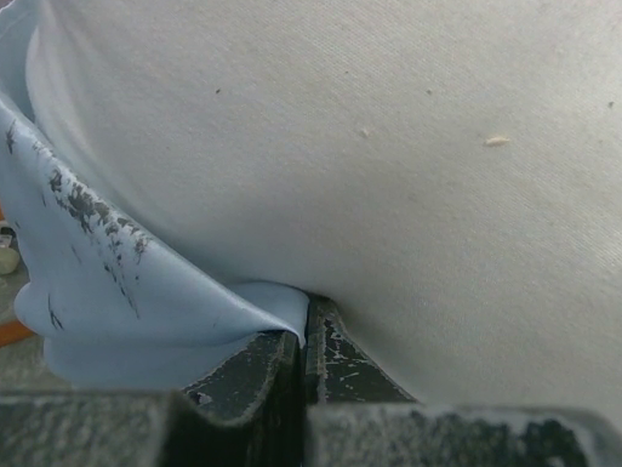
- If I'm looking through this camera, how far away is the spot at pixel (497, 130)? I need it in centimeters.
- 11.7 centimetres
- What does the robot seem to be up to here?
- It seems to be pinching and handling a piece of soft, pale sheet material.
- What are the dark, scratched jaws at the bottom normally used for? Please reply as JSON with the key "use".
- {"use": "grasping and holding objects"}
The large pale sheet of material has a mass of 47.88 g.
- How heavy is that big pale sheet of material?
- 47.88 g
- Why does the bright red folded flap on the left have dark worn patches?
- The flap is pale blue, not red.
